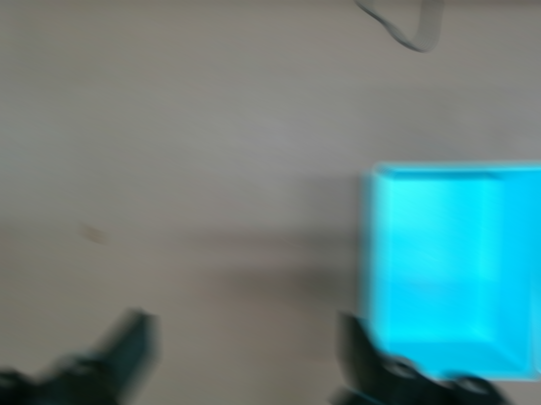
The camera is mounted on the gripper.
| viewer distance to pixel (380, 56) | 554mm. |
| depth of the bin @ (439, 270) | 574mm. |
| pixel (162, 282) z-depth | 586mm. |
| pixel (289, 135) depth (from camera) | 565mm. |
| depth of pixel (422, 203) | 567mm. |
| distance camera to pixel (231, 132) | 566mm. |
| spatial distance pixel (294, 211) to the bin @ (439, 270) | 278mm. |
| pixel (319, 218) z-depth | 574mm. |
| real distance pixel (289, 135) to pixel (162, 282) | 345mm. |
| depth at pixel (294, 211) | 574mm. |
